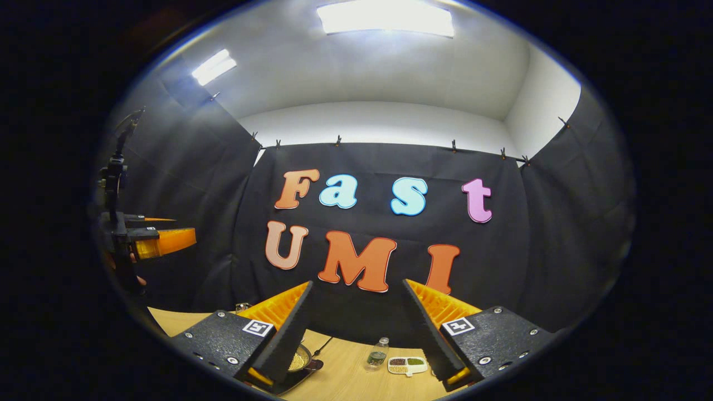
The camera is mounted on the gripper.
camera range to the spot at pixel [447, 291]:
0.581 meters.
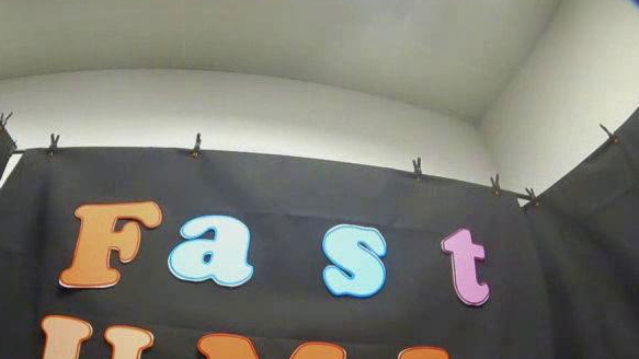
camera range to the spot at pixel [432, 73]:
2.318 meters.
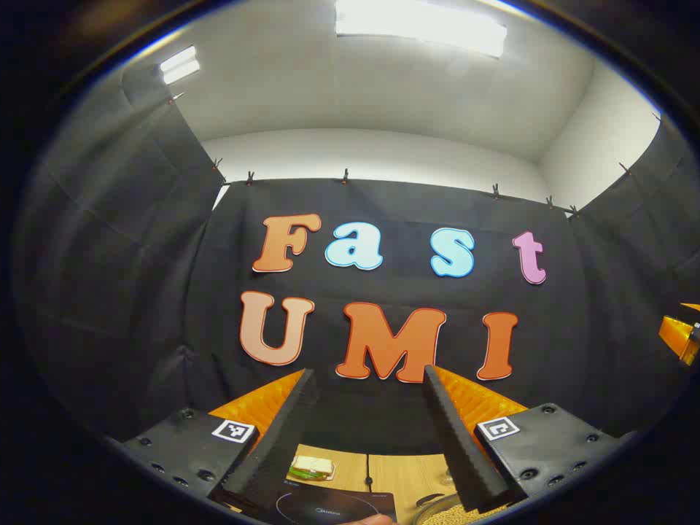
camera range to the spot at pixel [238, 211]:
1.089 meters.
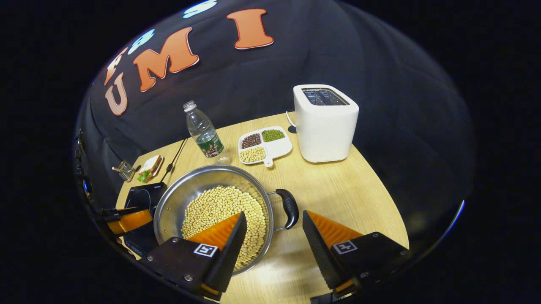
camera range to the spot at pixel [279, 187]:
0.305 meters.
